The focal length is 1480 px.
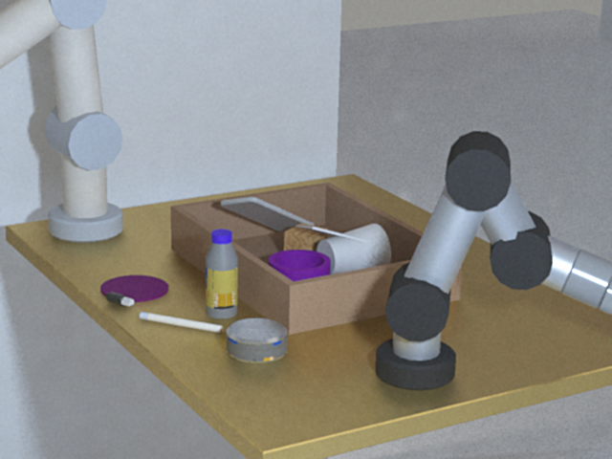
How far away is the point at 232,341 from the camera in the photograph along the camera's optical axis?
2.030m

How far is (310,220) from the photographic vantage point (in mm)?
2559

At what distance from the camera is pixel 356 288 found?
2161mm

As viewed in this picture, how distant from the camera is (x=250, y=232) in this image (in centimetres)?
250.5

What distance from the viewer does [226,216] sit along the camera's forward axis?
247.2cm

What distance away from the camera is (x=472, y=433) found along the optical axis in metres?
3.360

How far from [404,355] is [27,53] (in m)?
0.970

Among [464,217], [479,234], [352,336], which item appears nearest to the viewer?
[464,217]

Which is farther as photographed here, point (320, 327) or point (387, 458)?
point (387, 458)

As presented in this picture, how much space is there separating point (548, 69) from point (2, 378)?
4.595 meters

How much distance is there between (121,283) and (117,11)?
22.61 inches

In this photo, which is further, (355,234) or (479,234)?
(479,234)

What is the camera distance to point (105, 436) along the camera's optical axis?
2.870 m

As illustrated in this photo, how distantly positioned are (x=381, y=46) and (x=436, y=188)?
2300 millimetres

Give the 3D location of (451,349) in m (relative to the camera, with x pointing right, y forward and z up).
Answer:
(0.197, 2.002, -0.162)

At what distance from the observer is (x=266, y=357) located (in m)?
2.024

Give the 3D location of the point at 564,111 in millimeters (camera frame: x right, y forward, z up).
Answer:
(1071, 6143, 489)
